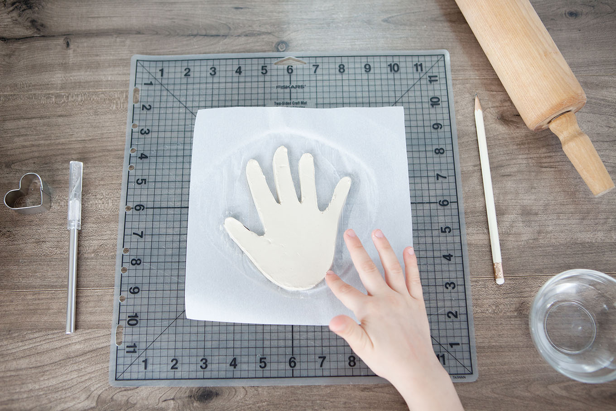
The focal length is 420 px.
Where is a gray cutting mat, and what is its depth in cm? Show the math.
Position in the image: (166, 217)
Opposite edges: (114, 311), (451, 111)
Size in the image = √((451 - 114)² + (311 - 111)²) = 392 px
True size ≈ 36.5 cm
Depth = focal length × true size / size in the image = 420 × 36.5 / 392 = 39.1 cm
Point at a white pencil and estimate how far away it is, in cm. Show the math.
Position in the image: (488, 192)
Opposite edges: (475, 94), (501, 282)
Size in the image = √((501 - 475)² + (282 - 94)²) = 190 px
True size ≈ 17.5 cm
Depth = focal length × true size / size in the image = 420 × 17.5 / 190 = 38.7 cm
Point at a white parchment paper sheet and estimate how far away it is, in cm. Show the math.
Position in the image: (231, 195)
Opposite edges: (185, 295), (403, 108)
Size in the image = √((403 - 185)² + (295 - 108)²) = 287 px
True size ≈ 26.9 cm
Depth = focal length × true size / size in the image = 420 × 26.9 / 287 = 39.4 cm
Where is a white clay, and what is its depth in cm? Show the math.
Position in the image: (291, 225)
Opposite edges: (286, 147), (294, 289)
Size in the image = √((294 - 286)² + (289 - 147)²) = 142 px
True size ≈ 12.9 cm
Depth = focal length × true size / size in the image = 420 × 12.9 / 142 = 38.2 cm
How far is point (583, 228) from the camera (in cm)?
38.6
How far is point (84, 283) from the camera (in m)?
0.379
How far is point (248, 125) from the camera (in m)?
0.407
